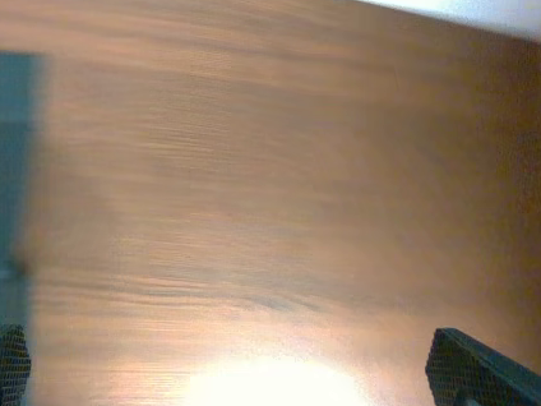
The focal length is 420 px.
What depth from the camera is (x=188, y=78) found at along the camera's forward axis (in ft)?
1.626

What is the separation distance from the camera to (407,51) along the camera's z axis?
0.609 metres

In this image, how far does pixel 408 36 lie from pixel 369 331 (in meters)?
0.415

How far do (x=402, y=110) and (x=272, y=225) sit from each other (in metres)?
0.252

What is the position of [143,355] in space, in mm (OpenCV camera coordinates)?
(-138, 165, 437)

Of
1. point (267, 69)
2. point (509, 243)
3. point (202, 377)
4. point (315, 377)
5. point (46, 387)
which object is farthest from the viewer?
point (509, 243)

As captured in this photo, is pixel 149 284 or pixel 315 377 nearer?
pixel 149 284

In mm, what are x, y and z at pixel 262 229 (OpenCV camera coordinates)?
(-12, 31, 501)

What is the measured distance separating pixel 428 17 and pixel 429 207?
28.4 cm

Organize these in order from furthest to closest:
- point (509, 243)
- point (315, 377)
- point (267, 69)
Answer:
1. point (509, 243)
2. point (267, 69)
3. point (315, 377)

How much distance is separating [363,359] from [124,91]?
0.432m

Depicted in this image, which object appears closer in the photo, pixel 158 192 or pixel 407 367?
pixel 158 192

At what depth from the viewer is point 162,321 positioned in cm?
44.8

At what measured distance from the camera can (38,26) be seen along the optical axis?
44.5 cm

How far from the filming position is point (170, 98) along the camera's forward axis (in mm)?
485

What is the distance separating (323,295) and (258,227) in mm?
115

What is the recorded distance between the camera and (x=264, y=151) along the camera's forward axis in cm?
51.6

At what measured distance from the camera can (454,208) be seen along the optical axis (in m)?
0.597

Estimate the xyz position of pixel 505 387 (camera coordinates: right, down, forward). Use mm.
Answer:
(39, 31, 74)

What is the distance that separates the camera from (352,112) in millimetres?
565

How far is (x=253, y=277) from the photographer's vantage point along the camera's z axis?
1.605ft

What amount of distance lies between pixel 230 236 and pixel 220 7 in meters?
0.295
